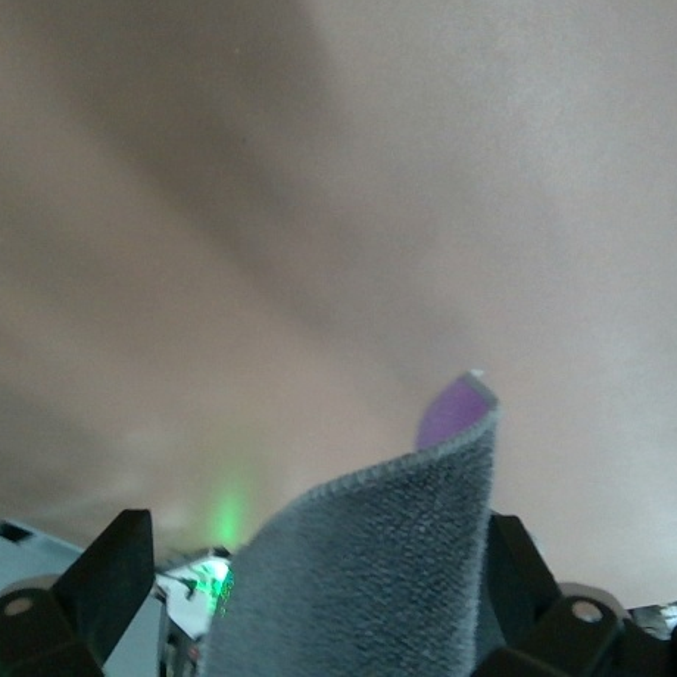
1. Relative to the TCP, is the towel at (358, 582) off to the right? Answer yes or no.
Yes
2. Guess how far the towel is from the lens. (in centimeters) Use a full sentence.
From the viewpoint of this photo, the towel is 14.1 cm away.
